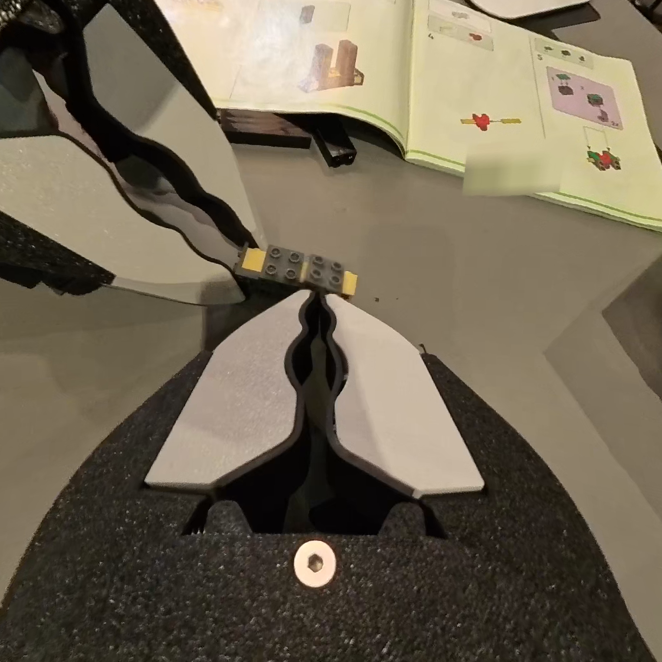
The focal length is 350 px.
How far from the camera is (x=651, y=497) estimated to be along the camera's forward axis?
0.175 meters

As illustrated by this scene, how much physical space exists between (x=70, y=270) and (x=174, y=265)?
0.030 m

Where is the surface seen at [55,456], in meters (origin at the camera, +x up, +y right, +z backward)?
(-0.044, -0.097, -0.121)

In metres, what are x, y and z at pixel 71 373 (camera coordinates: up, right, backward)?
(-0.016, -0.099, -0.130)

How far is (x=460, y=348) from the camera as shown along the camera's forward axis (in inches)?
6.95

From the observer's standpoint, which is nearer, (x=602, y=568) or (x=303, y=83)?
(x=602, y=568)

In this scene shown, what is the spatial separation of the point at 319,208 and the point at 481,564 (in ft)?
0.548

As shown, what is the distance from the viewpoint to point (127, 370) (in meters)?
0.136

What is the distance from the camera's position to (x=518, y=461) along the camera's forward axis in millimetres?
70

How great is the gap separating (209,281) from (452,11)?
30.5cm

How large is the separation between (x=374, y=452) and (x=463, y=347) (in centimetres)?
12.2

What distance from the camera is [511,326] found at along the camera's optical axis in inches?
7.42

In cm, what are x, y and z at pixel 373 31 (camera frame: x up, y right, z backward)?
(18.9, 2.6, -21.5)

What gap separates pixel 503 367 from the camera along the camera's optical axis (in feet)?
0.587

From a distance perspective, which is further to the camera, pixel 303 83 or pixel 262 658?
pixel 303 83

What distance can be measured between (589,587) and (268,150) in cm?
20.5

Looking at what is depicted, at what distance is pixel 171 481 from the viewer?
0.208 feet

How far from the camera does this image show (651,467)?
18.0 centimetres

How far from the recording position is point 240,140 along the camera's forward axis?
0.182 meters

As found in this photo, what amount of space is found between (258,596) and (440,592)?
2.4cm
